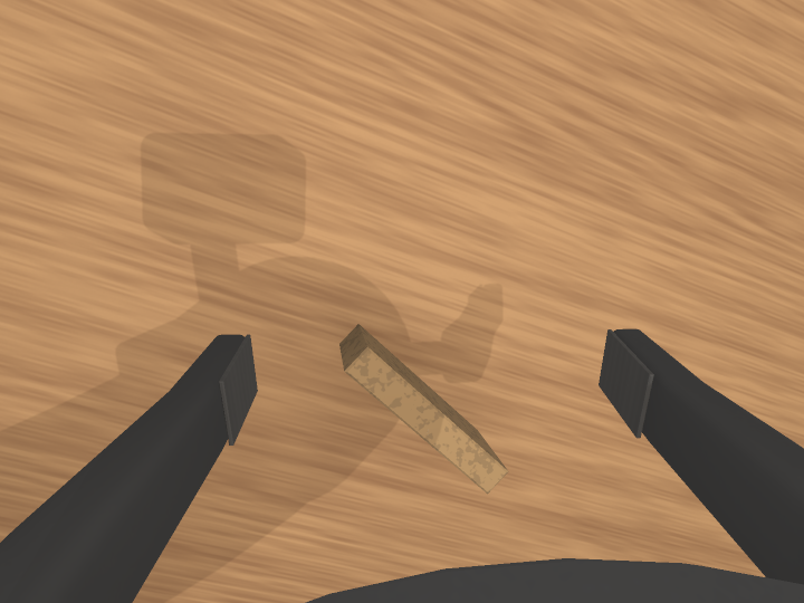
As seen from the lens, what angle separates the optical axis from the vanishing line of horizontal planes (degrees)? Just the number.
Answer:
76
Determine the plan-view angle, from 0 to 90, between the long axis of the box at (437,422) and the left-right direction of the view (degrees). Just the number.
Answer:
44
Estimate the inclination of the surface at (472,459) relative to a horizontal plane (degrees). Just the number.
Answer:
0
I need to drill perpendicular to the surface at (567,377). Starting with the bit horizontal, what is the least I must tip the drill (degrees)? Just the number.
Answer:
90
